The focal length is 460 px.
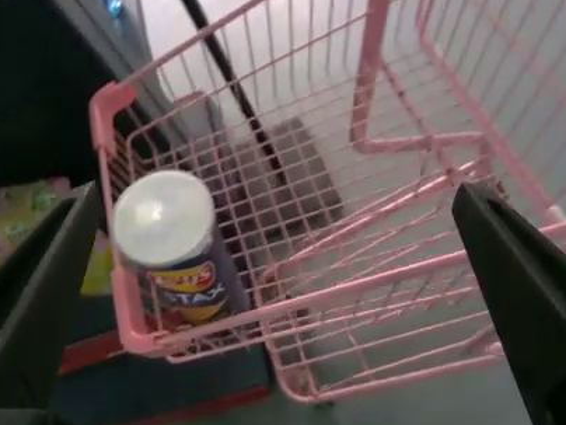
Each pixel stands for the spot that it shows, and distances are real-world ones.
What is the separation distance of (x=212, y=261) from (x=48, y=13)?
0.386m

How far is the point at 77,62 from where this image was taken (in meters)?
0.570

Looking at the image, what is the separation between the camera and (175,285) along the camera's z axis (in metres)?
0.343

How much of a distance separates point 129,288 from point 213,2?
4.866 ft

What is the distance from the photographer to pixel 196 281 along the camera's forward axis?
0.346 meters

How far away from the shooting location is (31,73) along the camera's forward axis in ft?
1.807

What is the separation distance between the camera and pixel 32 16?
1.642 feet

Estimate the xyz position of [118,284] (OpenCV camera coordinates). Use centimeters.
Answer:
(-14.9, 6.5, 40.4)

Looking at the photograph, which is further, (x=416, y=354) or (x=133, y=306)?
(x=416, y=354)

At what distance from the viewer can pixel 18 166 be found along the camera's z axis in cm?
68.2

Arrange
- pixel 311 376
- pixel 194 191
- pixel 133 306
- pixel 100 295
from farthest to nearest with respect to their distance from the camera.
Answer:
pixel 311 376 > pixel 100 295 > pixel 133 306 > pixel 194 191

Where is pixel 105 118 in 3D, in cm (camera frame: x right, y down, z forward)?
(-20.6, -10.8, 51.8)

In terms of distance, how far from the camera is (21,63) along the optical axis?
53.4 cm

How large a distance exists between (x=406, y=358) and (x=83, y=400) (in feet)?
2.332

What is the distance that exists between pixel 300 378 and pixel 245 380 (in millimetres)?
111

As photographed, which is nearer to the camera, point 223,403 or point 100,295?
point 100,295

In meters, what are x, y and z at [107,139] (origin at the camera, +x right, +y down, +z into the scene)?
(-0.197, -0.081, 0.500)

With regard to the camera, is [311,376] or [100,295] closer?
[100,295]

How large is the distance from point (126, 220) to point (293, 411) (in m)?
0.793

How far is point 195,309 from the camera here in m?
0.392

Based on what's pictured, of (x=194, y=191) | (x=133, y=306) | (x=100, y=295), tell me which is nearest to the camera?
(x=194, y=191)

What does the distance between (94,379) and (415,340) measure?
0.709 metres

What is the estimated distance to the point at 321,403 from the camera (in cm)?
96.0
